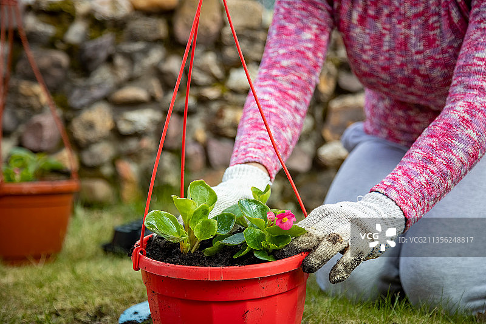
(1) Please, the length of the green plant located at 224,224? Answer in a sentence.
Solution: The physical length of the green plant located at 224,224 comes to roughly 23.9 cm.
(2) What's the white gardening glove located at 347,233's width? Answer in a sentence.
Solution: Edge to edge, the white gardening glove located at 347,233 spans 10.0 cm.
(3) What length does the pot rim located at 220,270 have? Answer in a sentence.
Solution: The overall length of the pot rim located at 220,270 works out to 22.6 cm.
